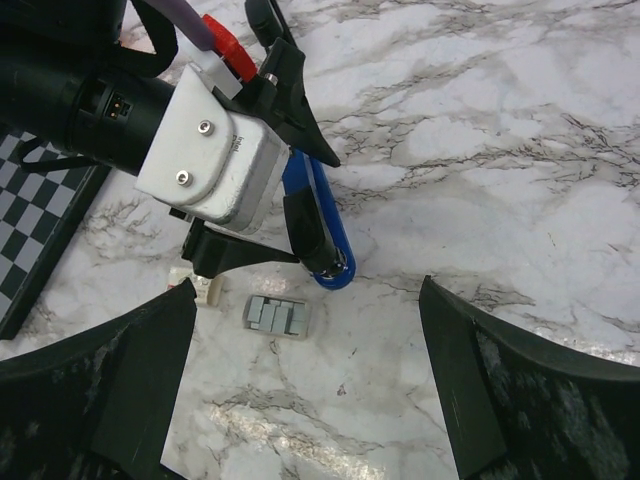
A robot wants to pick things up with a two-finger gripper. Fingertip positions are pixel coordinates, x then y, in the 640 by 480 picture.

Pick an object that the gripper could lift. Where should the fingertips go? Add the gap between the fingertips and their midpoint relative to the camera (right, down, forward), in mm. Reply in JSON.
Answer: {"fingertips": [[264, 355], [271, 276]], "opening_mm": 69, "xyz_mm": [-47, 63, 342]}

